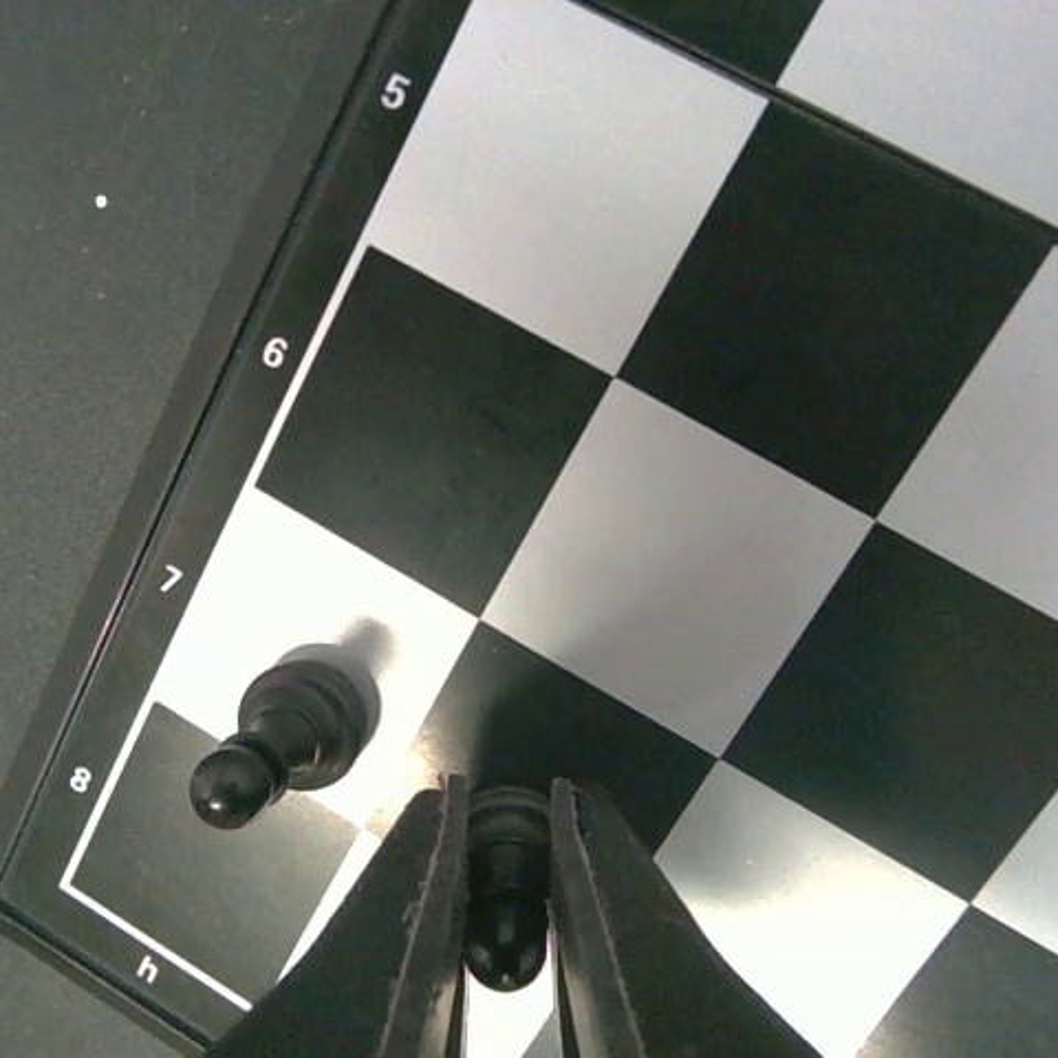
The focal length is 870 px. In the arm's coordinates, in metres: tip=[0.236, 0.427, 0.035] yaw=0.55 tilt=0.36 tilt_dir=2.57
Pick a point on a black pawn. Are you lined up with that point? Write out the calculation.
Black pawn: at (505, 915)
Going straight down, the gripper lands at: (509, 832)
Offset right in the image ≈ 0.002 m
Offset up in the image ≈ -0.003 m
Image right, in the arm's axes = (cos(yaw), sin(yaw)) = (cos(0.55), sin(0.55)) = (0.853, 0.523)
Image up, in the arm's axes = (-sin(yaw), cos(yaw)) = (-0.523, 0.853)
Move = offset right × image right + offset up × image up = 0.002 × (0.853, 0.523) + (-0.003) × (-0.523, 0.853) = (0.003, -0.002) m
Goal = tip + move = (0.236, 0.427) + (0.003, -0.002) = (0.239, 0.425) m
Length of the move = √(0.003² + (-0.002)²) = 0.004 m
Lined up (within 0.02 m)? 0.004 < 0.02, so yes
